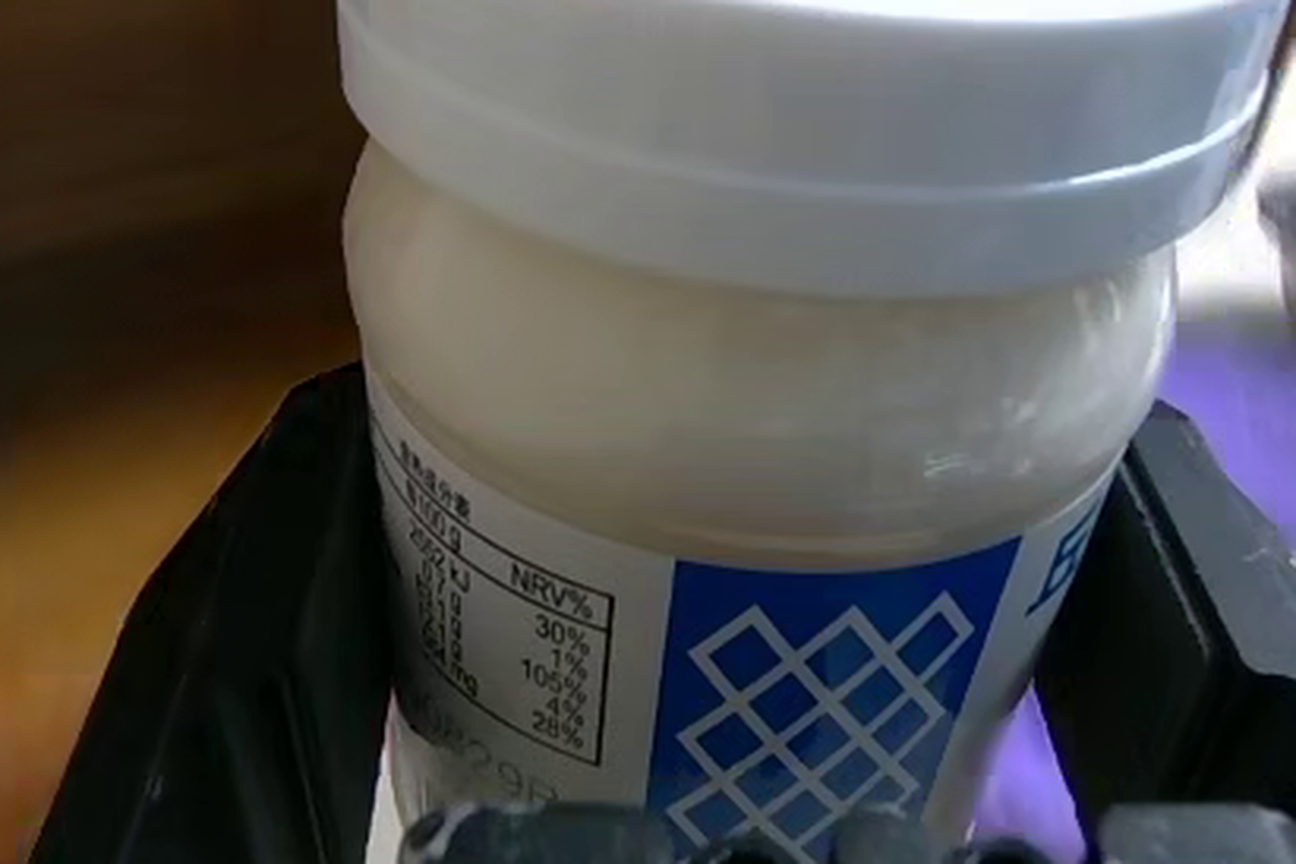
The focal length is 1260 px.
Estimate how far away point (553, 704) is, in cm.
7.6
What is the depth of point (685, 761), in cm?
7.6
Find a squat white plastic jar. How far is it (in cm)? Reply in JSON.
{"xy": [805, 86], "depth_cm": 5.3}
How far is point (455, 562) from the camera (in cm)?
7.4
